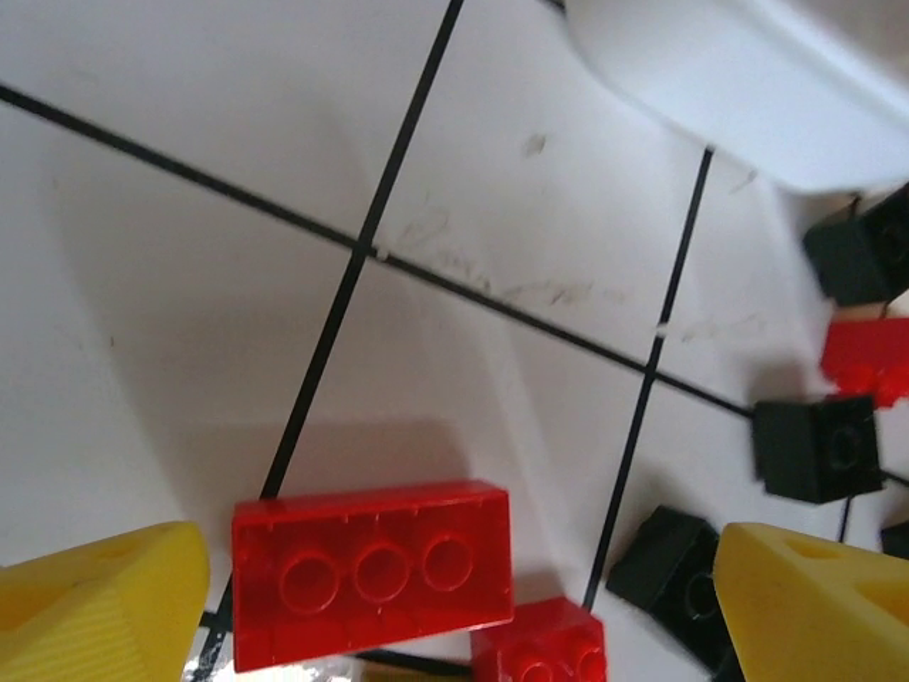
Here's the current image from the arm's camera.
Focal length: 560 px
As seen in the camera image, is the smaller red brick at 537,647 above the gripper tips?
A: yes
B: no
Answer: B: no
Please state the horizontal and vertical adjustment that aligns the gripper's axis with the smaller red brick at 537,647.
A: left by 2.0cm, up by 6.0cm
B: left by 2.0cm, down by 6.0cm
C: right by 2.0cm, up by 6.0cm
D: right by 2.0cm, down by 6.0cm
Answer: D: right by 2.0cm, down by 6.0cm
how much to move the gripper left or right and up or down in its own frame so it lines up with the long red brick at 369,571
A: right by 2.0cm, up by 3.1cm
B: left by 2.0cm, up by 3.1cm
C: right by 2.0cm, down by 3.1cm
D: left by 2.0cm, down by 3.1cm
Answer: D: left by 2.0cm, down by 3.1cm
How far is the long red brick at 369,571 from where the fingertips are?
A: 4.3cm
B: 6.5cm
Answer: A: 4.3cm
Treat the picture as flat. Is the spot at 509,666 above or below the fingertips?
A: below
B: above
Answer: A: below
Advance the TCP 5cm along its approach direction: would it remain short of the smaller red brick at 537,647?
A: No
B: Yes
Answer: A: No
